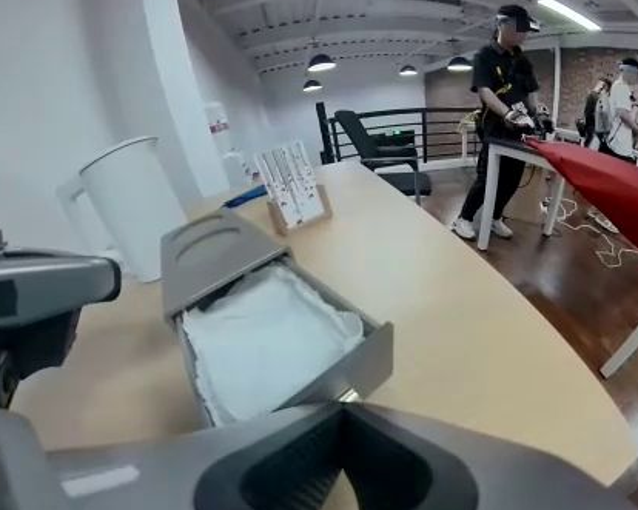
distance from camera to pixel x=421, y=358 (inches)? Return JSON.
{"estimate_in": 5.9}
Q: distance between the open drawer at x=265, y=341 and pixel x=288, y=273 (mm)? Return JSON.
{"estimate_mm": 64}
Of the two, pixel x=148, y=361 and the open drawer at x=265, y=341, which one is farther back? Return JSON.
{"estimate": "pixel x=148, y=361"}
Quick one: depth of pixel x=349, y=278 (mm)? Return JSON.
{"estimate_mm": 257}
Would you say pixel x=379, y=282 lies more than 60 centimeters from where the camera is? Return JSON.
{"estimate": false}
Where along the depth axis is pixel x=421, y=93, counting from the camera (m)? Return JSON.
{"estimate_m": 4.873}
